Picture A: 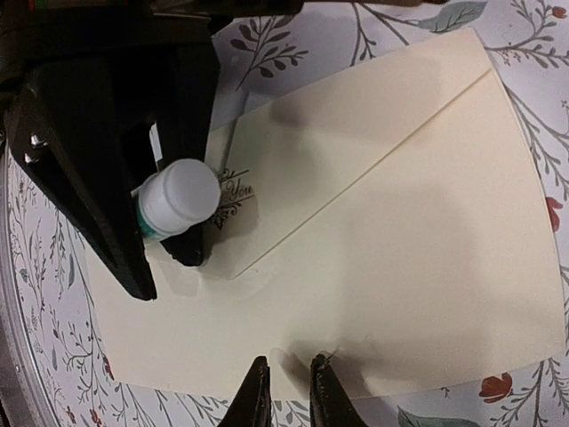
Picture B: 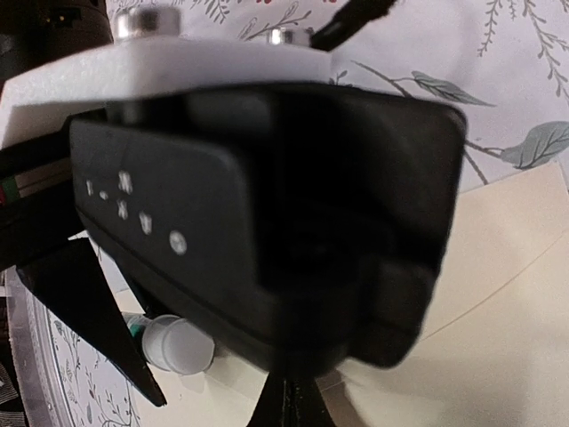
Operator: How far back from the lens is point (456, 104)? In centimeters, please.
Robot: 8.0 cm
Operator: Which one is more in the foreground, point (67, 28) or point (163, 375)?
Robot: Point (67, 28)
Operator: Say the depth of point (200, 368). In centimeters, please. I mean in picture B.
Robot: 8.0 cm
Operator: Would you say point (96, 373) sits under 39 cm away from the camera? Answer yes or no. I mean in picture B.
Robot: Yes
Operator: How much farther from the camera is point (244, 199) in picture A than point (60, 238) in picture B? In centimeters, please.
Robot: 5.1 cm
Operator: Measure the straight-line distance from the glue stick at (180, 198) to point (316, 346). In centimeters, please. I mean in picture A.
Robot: 6.6 cm
